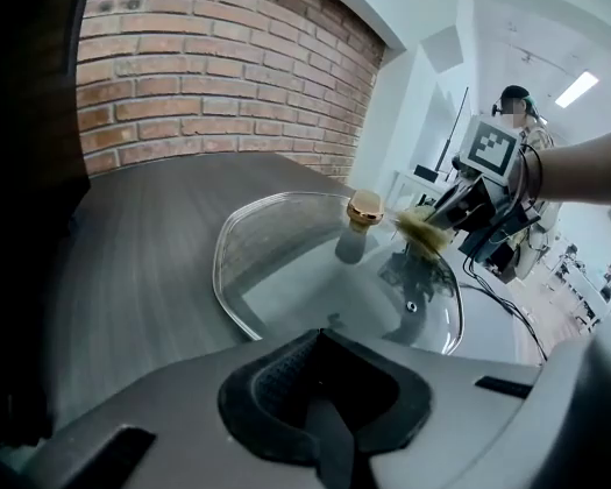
Let me know the depth of pixel (425, 227). [inches]
=> ~9.5 inches
In terms of distance to the camera, which is greater: pixel (184, 337) or pixel (222, 242)?
=> Pixel (222, 242)
With pixel (240, 135) as zero, what's the depth of pixel (395, 150)? [inches]
=> ~14.1 inches
Pixel (234, 164) is it farther from camera than pixel (300, 218)? Yes or no?
=> Yes
What's the as-the-crow-flies distance from pixel (222, 242) to pixel (395, 150)? [inches]
=> ~42.6 inches
Kindly provide the distance between pixel (234, 164) and pixel (240, 135). [inches]
=> ~7.3 inches
